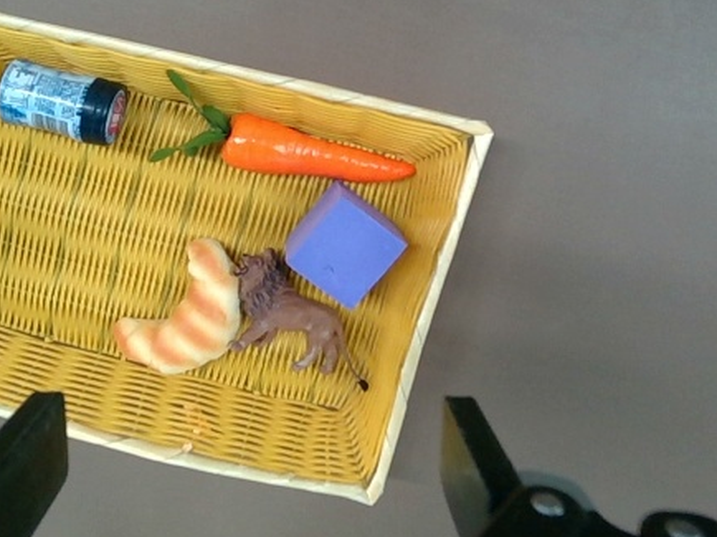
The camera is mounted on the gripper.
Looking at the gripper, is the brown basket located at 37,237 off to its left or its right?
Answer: left
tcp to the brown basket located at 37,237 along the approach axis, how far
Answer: 0.347m
